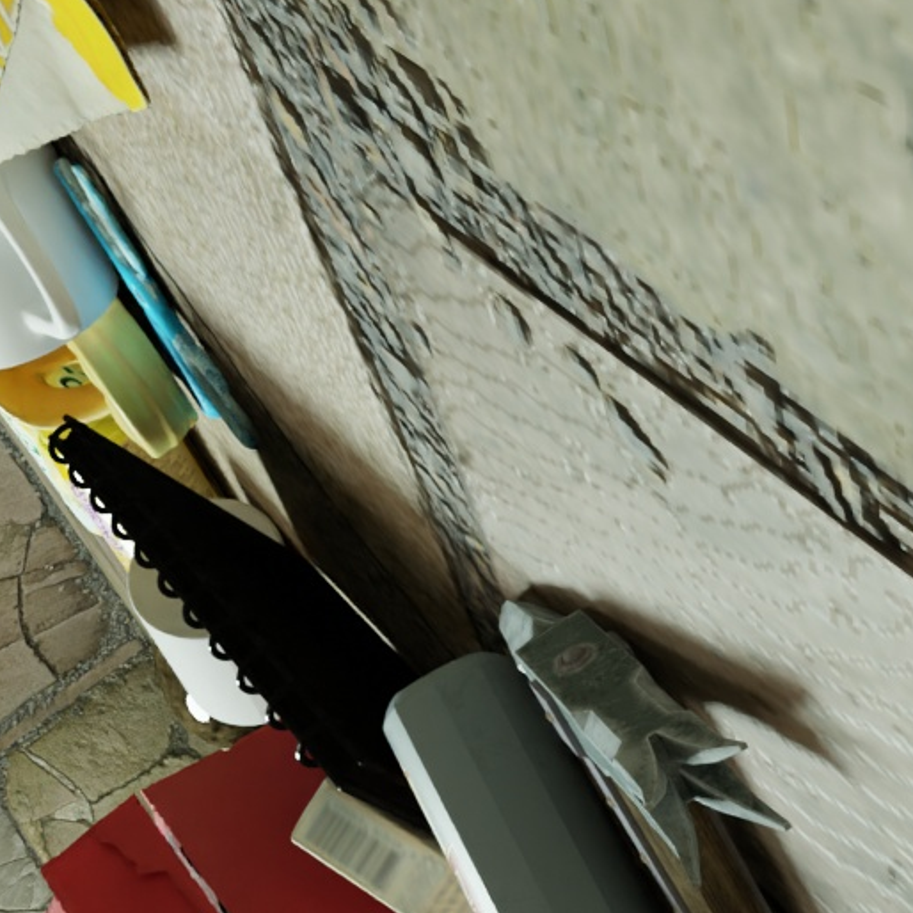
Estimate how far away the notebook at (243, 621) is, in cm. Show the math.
Opposite edges: (72, 418), (425, 832)
True span: about 20.8 cm
Span in pixels = sqrt((425 - 72)^2 + (832 - 418)^2) = 544 px
Focal length: about 1630 px
Distance = focal length * true span / span in pixels = 1630 * 20.8 / 544 = 62.3 cm
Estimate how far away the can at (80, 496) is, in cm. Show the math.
Opposite edges: (34, 437), (133, 552)
True span: about 7.9 cm
Span in pixels = sqrt((133 - 34)^2 + (552 - 437)^2) = 152 px
Distance = focal length * true span / span in pixels = 1630 * 7.9 / 152 = 84.7 cm
